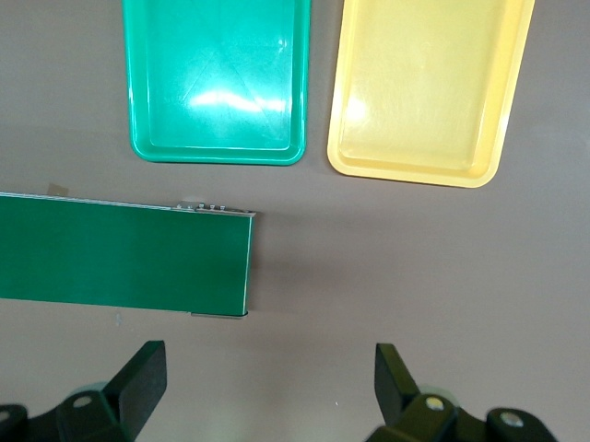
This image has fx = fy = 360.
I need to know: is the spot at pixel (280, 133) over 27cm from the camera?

yes

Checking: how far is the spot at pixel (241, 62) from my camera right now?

51.9cm

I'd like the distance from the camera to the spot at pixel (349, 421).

65.6cm

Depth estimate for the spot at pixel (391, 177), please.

54.3cm

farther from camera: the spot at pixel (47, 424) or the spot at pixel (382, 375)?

the spot at pixel (382, 375)

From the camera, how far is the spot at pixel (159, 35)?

50.5cm

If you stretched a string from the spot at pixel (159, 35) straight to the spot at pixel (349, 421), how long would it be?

71.7cm

